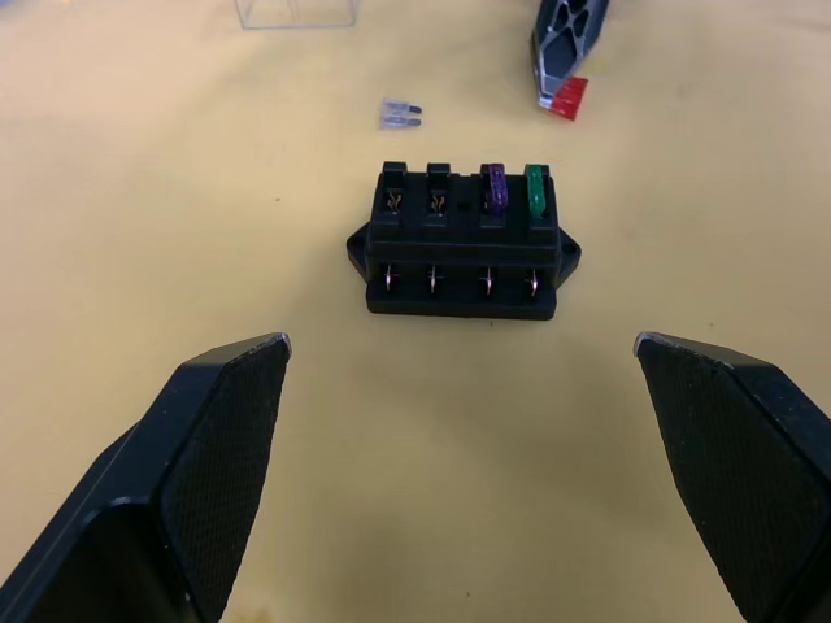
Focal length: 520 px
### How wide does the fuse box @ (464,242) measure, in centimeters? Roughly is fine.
About 5 cm.

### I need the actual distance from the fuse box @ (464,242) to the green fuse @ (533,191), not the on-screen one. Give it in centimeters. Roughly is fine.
About 3 cm.

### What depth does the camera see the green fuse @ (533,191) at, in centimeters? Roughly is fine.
About 16 cm.

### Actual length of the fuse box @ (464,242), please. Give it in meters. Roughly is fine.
About 0.08 m.

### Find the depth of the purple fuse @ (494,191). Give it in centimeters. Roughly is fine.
About 16 cm.

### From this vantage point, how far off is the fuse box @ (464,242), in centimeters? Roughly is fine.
About 16 cm.

